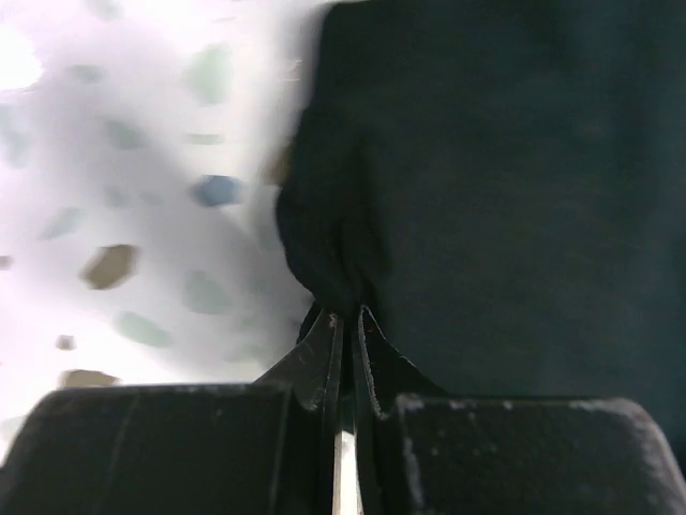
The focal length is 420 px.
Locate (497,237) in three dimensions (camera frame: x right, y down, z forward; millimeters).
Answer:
(61, -11, 177)

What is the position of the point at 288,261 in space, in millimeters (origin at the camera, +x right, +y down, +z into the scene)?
(-24, -1, 160)

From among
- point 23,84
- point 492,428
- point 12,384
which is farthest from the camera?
point 12,384

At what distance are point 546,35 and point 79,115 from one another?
0.161 m

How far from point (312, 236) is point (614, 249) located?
137 mm

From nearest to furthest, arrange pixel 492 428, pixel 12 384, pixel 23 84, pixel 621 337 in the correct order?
pixel 492 428 → pixel 23 84 → pixel 12 384 → pixel 621 337

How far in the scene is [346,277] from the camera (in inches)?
6.36

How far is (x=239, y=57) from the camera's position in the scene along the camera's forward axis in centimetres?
13.4

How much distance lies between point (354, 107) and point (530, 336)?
128 millimetres

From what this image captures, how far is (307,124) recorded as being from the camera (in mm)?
147

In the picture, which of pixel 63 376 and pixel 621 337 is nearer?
pixel 63 376

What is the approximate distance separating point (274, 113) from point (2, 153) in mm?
83

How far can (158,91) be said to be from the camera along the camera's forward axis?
13.2 centimetres

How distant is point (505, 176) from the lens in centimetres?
16.9

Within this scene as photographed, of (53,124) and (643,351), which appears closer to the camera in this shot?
(53,124)

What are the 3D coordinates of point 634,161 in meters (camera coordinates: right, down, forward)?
(0.119, -0.043, 0.176)

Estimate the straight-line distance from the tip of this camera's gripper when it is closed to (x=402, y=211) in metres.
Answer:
0.046

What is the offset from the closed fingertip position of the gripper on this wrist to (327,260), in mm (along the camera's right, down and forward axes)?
(-8, -19, 8)

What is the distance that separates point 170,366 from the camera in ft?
0.537

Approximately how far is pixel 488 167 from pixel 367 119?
53 millimetres

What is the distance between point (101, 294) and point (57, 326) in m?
0.019

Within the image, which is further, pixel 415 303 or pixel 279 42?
pixel 415 303

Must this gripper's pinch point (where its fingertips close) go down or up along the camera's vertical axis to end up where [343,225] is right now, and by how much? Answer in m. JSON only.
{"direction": "up", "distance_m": 0.032}

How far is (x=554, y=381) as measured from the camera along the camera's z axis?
201 millimetres

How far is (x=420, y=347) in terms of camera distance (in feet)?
0.595

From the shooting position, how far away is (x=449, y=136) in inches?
6.27

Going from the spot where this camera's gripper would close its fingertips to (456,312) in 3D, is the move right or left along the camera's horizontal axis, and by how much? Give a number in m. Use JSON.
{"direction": "right", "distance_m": 0.046}
